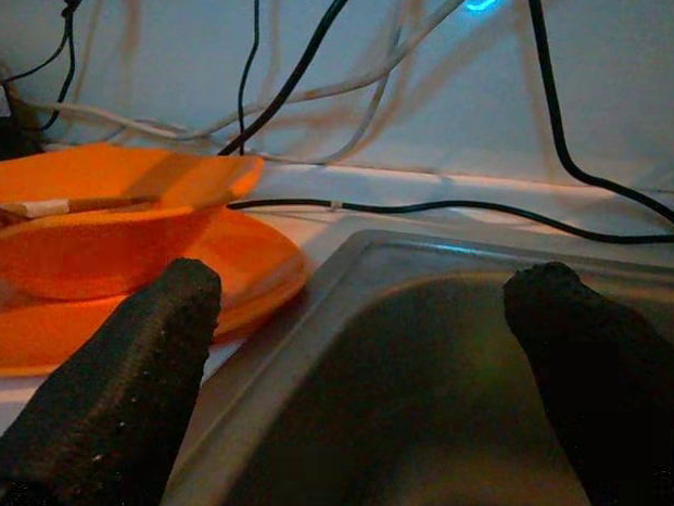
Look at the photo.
nearer of point x=471, y=38 and point x=580, y=389: point x=580, y=389
point x=354, y=299 distance from viewpoint: 25.2 cm
lens-to-point x=149, y=216 distance: 18.0 cm
spatial distance point x=471, y=38 to point x=354, y=299: 21.5 cm
estimated depth of point x=560, y=401: 8.2 cm
